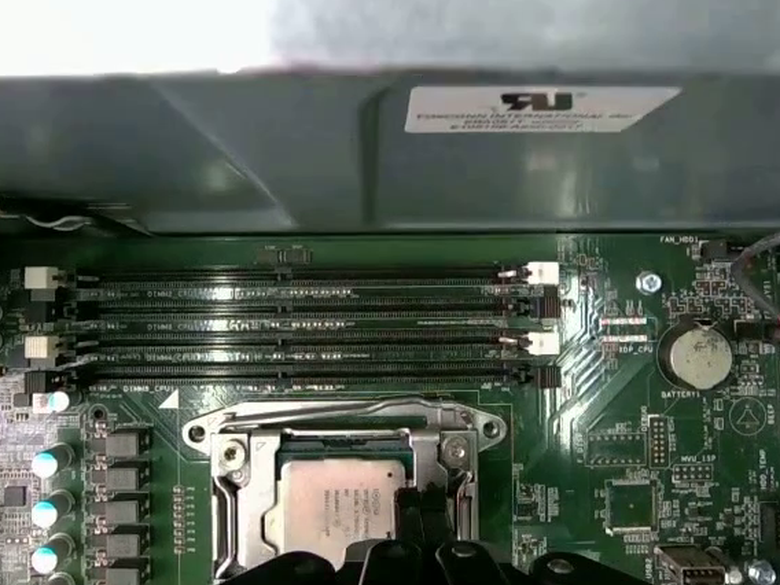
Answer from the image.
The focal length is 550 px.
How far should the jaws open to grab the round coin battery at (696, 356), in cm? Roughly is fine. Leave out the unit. 2
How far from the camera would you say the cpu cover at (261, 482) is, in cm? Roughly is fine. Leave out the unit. 17
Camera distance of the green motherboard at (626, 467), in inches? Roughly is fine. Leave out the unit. 7
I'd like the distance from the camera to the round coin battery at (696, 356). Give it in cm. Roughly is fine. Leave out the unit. 17
